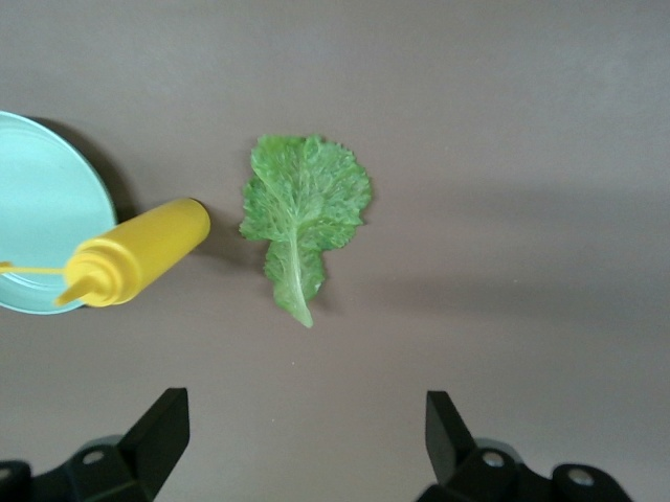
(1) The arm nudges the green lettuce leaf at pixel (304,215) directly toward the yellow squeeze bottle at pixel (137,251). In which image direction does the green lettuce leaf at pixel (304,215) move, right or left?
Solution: Left
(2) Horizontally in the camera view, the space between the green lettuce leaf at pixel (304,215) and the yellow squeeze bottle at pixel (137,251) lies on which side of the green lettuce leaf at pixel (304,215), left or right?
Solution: Left
